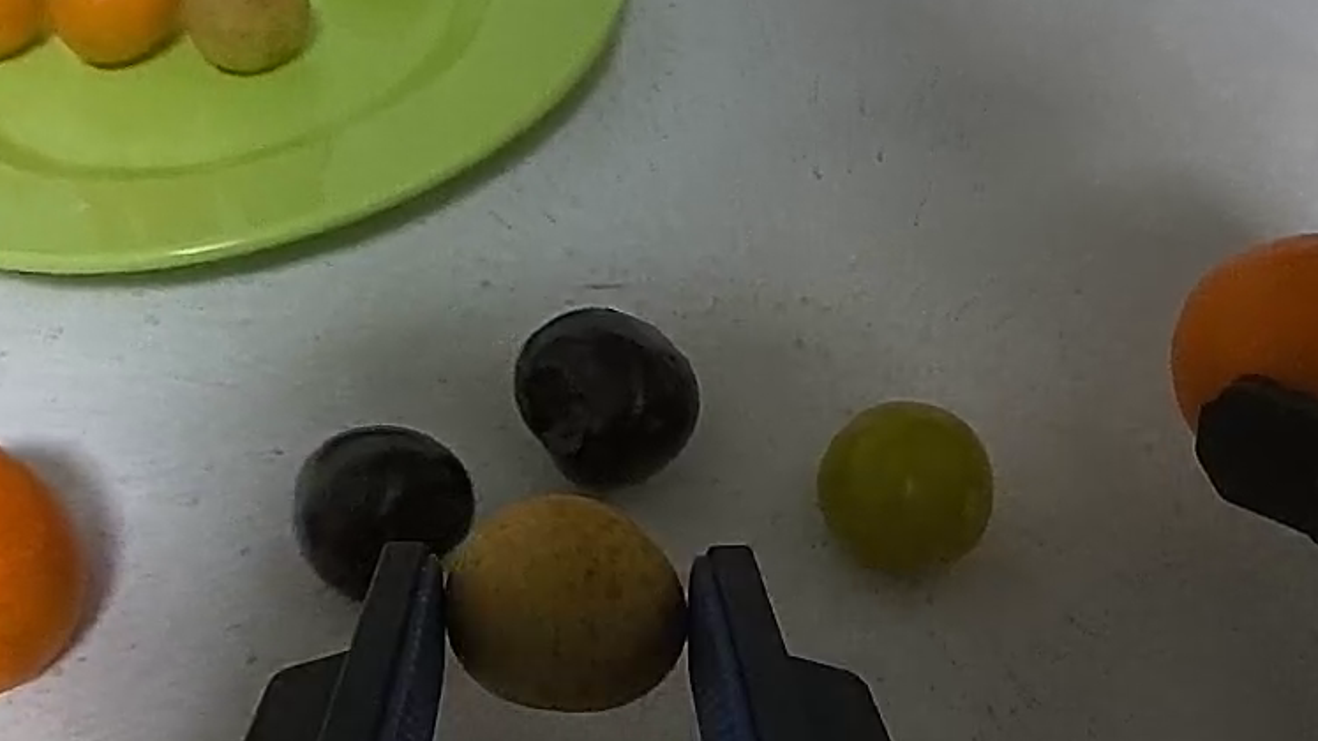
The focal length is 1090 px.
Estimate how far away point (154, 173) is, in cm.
22.2
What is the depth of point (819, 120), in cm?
25.1
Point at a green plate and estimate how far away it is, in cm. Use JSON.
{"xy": [32, 166], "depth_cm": 22.1}
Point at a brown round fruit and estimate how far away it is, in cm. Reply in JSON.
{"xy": [247, 14], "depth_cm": 23.3}
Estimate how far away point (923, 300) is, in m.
0.21
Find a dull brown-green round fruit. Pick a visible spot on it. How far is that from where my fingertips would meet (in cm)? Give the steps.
Where the fingertips would meet: pixel (562, 584), depth ≈ 13.1 cm
Dull brown-green round fruit: pixel (561, 597), depth ≈ 11.1 cm
Forward = object depth − fingertip depth = 11.1 − 13.1 = -2.0 cm
Right of the fingertips ≈ 0.0 cm
Down from the fingertips ≈ -0.4 cm
Straight-line distance = √(forward² + right² + down²) = √((-2.0)² + 0.0² + (-0.4)²) = 2.0 cm
